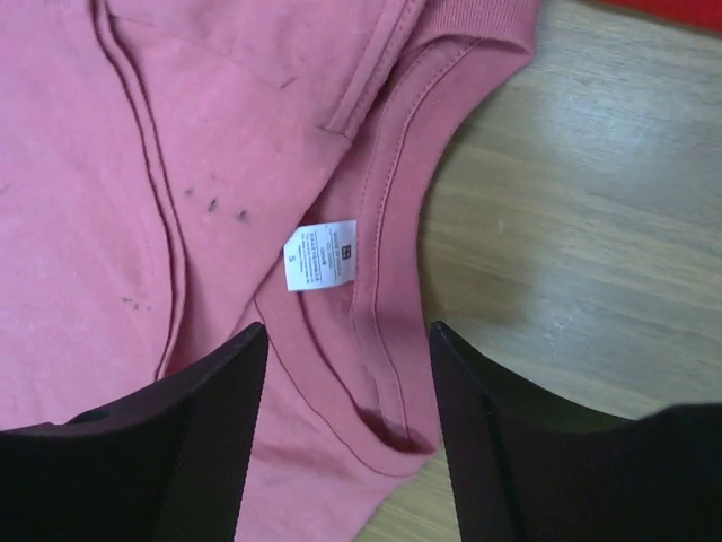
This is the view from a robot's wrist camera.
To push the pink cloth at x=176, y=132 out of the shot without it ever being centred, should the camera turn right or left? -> Right.
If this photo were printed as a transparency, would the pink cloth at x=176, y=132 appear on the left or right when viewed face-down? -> Right.
